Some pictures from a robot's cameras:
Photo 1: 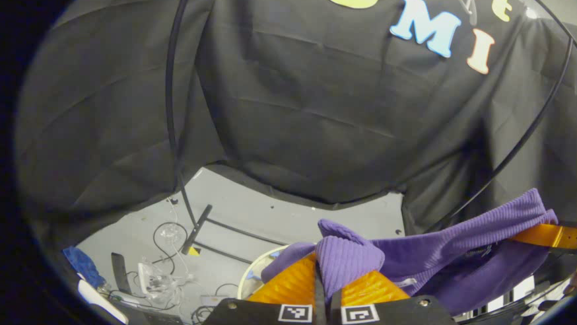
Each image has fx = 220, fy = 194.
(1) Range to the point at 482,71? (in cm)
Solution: It's about 68.4 centimeters away.
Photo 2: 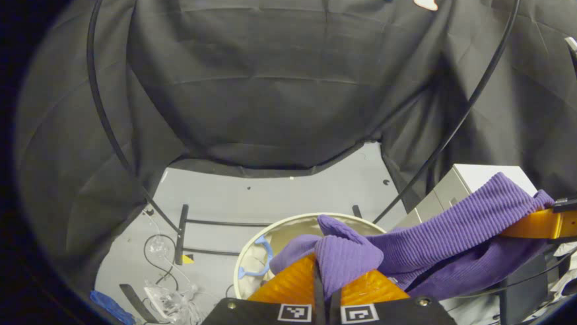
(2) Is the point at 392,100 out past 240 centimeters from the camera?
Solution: no
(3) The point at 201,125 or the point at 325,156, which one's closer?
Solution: The point at 201,125, by the look of it.
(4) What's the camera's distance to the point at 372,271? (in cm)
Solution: Roughly 10.6 centimeters from the viewpoint.
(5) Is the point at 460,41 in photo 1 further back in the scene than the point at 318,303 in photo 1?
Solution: yes
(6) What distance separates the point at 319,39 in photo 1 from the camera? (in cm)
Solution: About 76.3 centimeters.
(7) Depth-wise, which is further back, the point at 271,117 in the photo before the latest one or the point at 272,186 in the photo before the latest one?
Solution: The point at 272,186 in the photo before the latest one, it's more distant.
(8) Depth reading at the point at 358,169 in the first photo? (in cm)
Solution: Maybe 108.2 centimeters.
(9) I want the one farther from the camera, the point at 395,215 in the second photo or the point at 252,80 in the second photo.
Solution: The point at 395,215 in the second photo is further.
